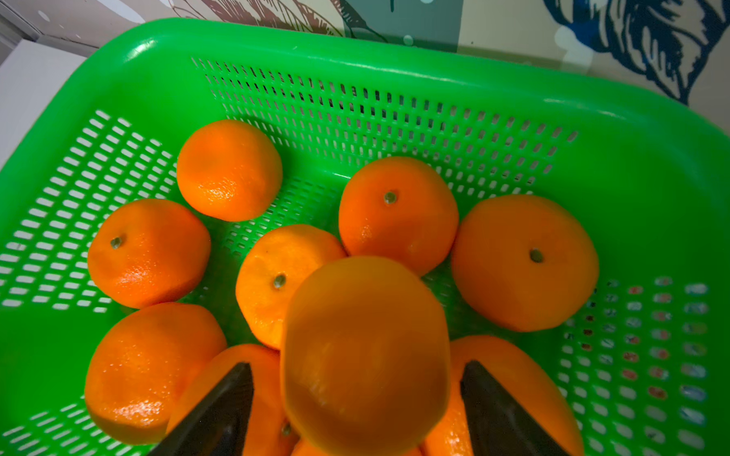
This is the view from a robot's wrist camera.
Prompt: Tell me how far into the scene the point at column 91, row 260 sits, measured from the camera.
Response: approximately 7.0 inches

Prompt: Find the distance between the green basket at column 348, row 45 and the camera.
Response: approximately 5.9 inches

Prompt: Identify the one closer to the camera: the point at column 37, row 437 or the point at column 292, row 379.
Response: the point at column 292, row 379

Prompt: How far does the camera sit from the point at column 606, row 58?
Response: approximately 6.4 inches

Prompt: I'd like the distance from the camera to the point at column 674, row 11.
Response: approximately 5.3 inches

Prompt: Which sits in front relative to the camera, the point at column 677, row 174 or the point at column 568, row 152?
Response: the point at column 677, row 174

